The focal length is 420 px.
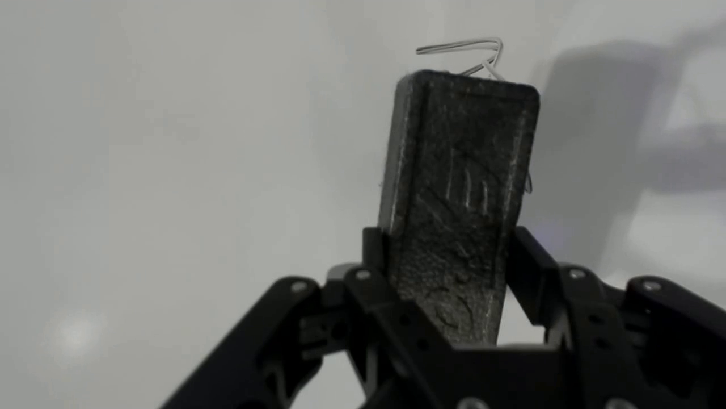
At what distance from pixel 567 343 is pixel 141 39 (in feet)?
1.067

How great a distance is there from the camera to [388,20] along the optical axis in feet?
0.884

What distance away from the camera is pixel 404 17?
0.267 metres

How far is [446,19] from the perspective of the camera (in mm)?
263

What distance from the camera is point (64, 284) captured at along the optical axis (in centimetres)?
34.5

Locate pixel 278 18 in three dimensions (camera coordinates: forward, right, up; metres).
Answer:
(0.279, -0.060, 0.126)

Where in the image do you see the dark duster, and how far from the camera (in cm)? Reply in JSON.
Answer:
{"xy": [462, 147], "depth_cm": 14.9}

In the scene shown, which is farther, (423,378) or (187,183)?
(187,183)

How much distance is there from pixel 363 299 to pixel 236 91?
0.231 meters

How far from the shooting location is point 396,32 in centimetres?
27.1

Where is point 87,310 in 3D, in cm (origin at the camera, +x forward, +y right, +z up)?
(34.7, -23.3, -8.7)

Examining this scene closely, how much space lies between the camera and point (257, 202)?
0.310 metres

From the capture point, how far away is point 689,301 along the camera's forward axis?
109 mm

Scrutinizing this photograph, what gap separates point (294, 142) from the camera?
29.7 cm

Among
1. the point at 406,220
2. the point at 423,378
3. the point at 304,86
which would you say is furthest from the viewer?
the point at 304,86

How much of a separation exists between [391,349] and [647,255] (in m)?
0.269

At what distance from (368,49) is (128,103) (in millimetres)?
182

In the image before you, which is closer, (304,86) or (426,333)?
(426,333)
